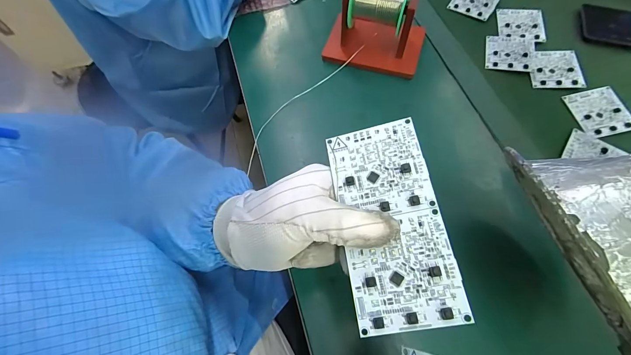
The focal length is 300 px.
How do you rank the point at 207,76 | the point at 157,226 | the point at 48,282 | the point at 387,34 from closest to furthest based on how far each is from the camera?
the point at 48,282 < the point at 157,226 < the point at 387,34 < the point at 207,76

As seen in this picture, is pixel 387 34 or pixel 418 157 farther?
pixel 387 34

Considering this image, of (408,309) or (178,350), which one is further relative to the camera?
(178,350)

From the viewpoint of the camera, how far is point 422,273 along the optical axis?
7.51 inches

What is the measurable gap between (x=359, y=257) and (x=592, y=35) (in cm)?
57.7

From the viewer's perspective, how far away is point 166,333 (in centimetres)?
20.9

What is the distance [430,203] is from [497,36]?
42.5 cm

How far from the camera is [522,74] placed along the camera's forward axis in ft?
1.47

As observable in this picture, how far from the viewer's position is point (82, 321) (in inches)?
7.01

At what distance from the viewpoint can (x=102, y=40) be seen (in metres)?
0.59

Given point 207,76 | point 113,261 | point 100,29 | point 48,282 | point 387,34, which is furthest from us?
point 207,76

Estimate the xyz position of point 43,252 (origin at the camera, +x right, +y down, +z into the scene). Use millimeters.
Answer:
(-165, 45, 184)

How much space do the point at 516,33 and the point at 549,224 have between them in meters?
0.34

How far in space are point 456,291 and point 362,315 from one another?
5.9cm

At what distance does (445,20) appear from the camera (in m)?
0.50

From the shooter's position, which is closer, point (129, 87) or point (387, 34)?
point (387, 34)

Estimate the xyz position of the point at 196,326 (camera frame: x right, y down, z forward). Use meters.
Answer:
(-0.092, 0.116, 0.235)

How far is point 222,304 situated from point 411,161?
0.26 m

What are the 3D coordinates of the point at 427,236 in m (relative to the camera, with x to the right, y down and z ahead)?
(0.073, 0.038, 0.198)

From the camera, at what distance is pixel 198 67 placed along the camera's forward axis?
2.111ft

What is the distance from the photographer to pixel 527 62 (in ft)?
1.49

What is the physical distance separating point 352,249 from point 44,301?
7.20 inches

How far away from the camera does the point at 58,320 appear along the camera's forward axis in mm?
170
